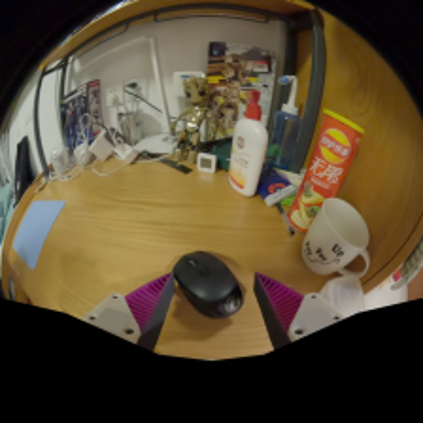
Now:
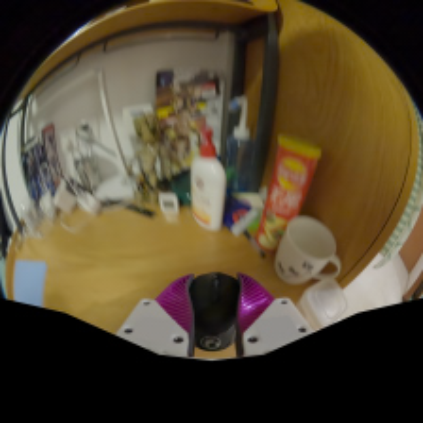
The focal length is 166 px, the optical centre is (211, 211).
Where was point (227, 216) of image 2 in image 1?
[263, 186]
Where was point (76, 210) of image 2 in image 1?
[111, 158]
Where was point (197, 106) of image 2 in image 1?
[248, 79]
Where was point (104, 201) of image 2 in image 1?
[142, 152]
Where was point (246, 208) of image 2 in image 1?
[284, 183]
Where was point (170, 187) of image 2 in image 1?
[211, 150]
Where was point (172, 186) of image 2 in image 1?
[213, 149]
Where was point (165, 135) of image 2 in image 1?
[213, 100]
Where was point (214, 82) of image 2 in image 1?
[266, 60]
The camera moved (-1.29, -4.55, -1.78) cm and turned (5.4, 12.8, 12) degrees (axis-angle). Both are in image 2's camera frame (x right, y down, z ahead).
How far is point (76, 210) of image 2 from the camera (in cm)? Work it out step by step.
Same point in image 1: (111, 158)
Lens distortion: too large to triangulate
Estimated depth ≈ 38.2 cm
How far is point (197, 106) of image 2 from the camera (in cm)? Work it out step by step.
Same point in image 1: (248, 79)
Lens distortion: too large to triangulate
Estimated depth ≈ 39.3 cm
